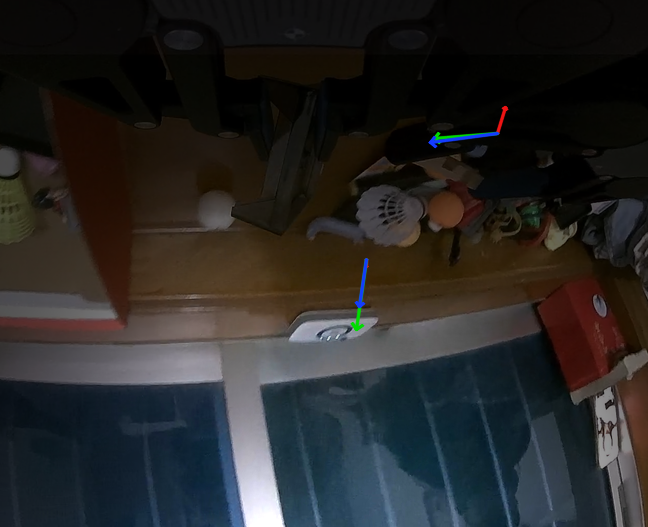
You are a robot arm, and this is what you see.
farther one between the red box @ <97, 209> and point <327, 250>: point <327, 250>
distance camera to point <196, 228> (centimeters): 40.5
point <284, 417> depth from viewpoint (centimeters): 46.4
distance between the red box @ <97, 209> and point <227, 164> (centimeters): 14.2
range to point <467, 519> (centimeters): 44.7
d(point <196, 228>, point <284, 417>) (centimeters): 26.1
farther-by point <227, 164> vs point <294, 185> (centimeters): 19.2
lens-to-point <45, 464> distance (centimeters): 31.8
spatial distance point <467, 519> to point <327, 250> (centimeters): 45.2
